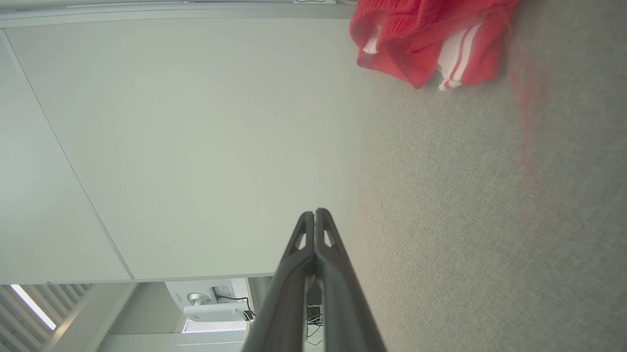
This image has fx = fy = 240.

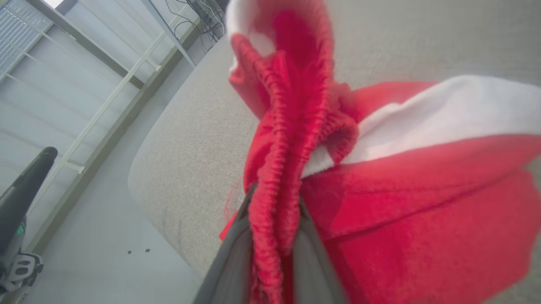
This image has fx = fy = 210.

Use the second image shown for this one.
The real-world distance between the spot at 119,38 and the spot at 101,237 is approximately 57.7 inches.
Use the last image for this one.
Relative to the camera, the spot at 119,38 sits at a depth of 61.0 inches.
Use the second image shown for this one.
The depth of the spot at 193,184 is 10.7 inches.
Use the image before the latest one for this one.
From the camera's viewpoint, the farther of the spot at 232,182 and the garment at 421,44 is the spot at 232,182.
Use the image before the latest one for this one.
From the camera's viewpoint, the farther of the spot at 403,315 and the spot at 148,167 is the spot at 148,167.
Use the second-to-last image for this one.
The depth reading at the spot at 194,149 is 30.5 inches.
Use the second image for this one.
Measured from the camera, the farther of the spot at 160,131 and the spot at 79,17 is the spot at 79,17.
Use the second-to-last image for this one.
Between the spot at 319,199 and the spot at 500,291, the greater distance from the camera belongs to the spot at 319,199.
